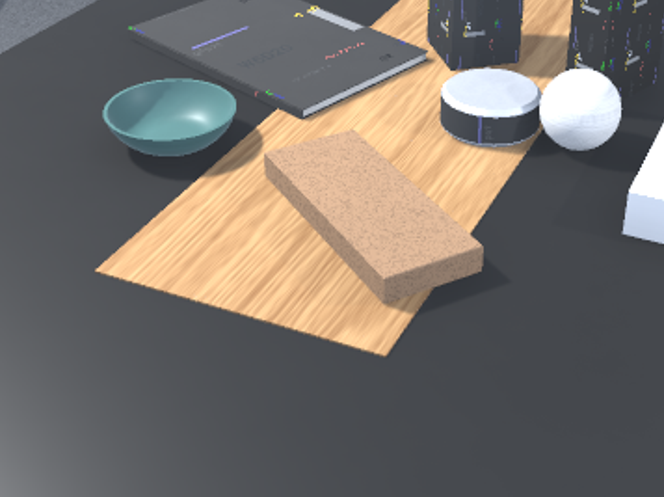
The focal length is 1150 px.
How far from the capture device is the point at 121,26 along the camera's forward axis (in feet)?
3.78

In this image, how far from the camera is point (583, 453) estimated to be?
2.153ft

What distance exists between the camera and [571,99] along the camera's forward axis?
0.90 meters

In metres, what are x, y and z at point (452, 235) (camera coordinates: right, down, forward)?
(0.084, -0.009, 0.799)

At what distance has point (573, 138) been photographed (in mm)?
911

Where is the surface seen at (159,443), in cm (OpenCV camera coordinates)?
(-9.9, 11.2, 67.2)

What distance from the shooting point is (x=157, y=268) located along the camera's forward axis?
31.92 inches

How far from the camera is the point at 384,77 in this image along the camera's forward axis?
1.05 meters

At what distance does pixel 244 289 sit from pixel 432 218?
14.2cm

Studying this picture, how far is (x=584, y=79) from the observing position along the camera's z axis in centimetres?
90.4

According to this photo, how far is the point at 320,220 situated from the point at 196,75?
294 millimetres

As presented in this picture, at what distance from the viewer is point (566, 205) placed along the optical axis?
0.87 metres

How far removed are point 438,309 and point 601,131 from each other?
0.790 ft

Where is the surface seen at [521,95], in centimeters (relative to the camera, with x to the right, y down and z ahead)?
(15.7, -12.7, 94.4)

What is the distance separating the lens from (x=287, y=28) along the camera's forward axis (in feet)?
3.67
